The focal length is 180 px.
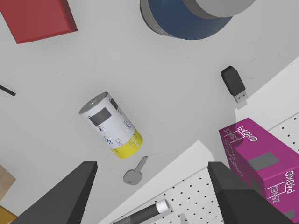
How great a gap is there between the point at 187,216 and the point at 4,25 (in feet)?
1.071

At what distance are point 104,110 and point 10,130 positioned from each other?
0.112m

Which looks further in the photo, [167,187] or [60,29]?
[167,187]

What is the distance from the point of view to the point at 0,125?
0.183m

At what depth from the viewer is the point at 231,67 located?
17.7 cm

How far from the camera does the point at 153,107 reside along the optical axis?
0.638ft

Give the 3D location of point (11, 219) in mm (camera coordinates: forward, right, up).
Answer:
(236, -181, -141)

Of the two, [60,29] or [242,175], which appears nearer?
[60,29]

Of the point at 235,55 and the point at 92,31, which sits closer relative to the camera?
the point at 92,31

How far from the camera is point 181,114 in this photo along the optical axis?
0.202 m

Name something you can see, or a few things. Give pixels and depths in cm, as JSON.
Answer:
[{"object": "battery", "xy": [111, 125], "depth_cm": 16.2}, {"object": "key", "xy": [135, 173], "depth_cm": 22.7}, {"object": "box", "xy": [264, 164], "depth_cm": 15.6}, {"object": "plug", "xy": [234, 84], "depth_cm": 18.4}, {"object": "block", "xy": [37, 18], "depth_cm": 12.9}]

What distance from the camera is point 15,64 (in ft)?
0.527

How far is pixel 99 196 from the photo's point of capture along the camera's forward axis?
0.240 m

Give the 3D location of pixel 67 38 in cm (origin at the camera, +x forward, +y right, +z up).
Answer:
(15.7, -7.2, 6.4)

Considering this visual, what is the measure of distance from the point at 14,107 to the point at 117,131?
10.6cm

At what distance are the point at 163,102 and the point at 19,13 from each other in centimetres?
13.9

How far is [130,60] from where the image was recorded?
17.1 cm

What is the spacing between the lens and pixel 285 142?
24.2 cm
